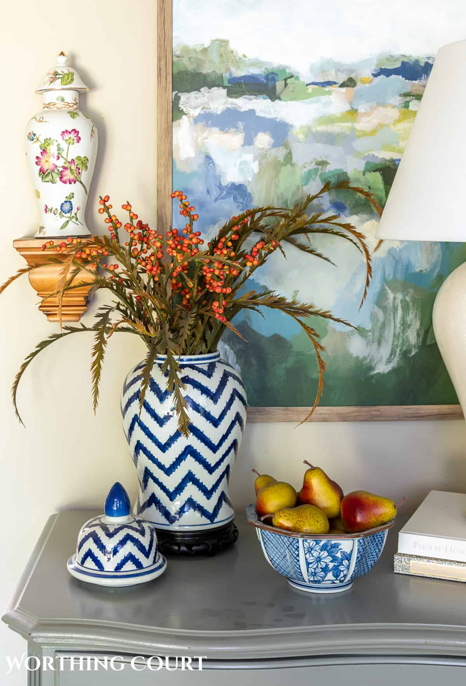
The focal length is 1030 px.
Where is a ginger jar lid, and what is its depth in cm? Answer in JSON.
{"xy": [116, 546], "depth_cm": 149.3}
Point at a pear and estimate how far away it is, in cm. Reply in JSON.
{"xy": [366, 510], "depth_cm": 149.4}
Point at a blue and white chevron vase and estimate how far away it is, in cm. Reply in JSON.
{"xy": [177, 456], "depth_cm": 158.9}
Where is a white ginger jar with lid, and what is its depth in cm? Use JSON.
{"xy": [61, 154], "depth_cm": 173.0}
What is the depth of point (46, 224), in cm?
175.6
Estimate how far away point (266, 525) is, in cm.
149.3
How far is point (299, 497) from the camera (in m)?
1.56
